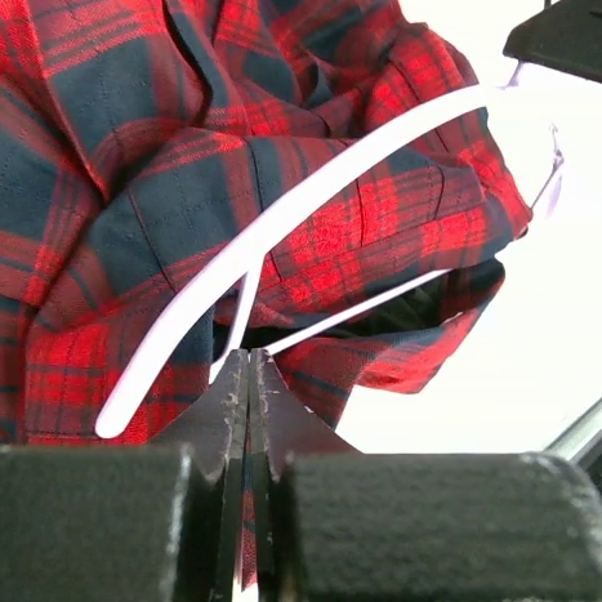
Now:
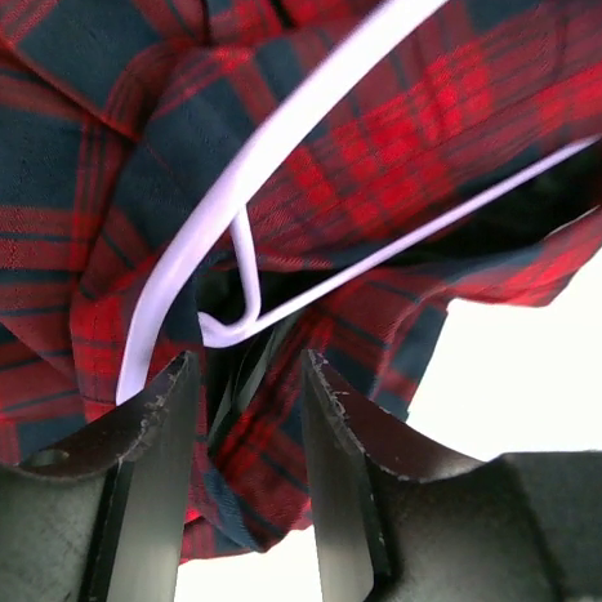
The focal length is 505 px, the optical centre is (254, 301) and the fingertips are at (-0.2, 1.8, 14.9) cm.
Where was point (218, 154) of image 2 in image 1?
[191, 219]
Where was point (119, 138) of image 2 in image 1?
[91, 188]
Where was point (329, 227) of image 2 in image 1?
[271, 300]
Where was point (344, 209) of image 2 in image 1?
[285, 287]
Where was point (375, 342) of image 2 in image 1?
[338, 392]
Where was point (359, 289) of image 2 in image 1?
[312, 350]
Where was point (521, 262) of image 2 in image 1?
[425, 341]
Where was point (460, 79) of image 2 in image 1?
[379, 202]
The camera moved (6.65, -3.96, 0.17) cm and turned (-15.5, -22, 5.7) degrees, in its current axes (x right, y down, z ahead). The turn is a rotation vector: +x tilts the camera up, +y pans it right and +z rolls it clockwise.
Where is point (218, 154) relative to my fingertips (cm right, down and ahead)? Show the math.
In image 1: (191, 219)
Lens distortion: small
With the camera's turn undone = (191, 219) rotated by (15.5, 22, -5.7) degrees = (376, 60)
Parallax in x = 376 - 218 = 158 px
Pixels from centre = 376 - 254 = 122 px
Depth = (focal length · move right - pixels from centre · move ahead) / parallax = (505 · 6.65 - 122 · 0.17) / 158 = (3358.25 - 20.74) / 158 = 3337.51 / 158 = 21.1 cm
Right of the camera = (x - centre x) · depth / focal length = (218 - 254) · 21.1 / 505 = -1.5 cm
Down from the camera = (y - centre y) · depth / focal length = (154 - 301) · 21.1 / 505 = -6.1 cm
From the fingertips = (right, down, depth) - fingertips = (-1.5, -6.1, 21.1) - (-0.2, 1.8, 14.9) = (-1.3, -7.9, 6.2) cm
Would closing now pinch that exact spot? no
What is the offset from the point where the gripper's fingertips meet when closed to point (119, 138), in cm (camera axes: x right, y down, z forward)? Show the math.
In image 1: (91, 188)
Lens distortion: small
With the camera's turn undone = (91, 188) rotated by (15.5, 22, -5.7) degrees = (267, 49)
Parallax in x = 267 - 119 = 148 px
Pixels from centre = 267 - 254 = 13 px
Depth = (focal length · move right - pixels from centre · move ahead) / parallax = (505 · 6.65 - 13 · 0.17) / 148 = (3358.25 - 2.21) / 148 = 3356.04 / 148 = 22.7 cm
Right of the camera = (x - centre x) · depth / focal length = (119 - 254) · 22.7 / 505 = -6.1 cm
Down from the camera = (y - centre y) · depth / focal length = (138 - 301) · 22.7 / 505 = -7.3 cm
From the fingertips = (right, down, depth) - fingertips = (-6.1, -7.3, 22.7) - (-0.2, 1.8, 14.9) = (-5.9, -9.1, 7.8) cm
Would closing now pinch that exact spot? no
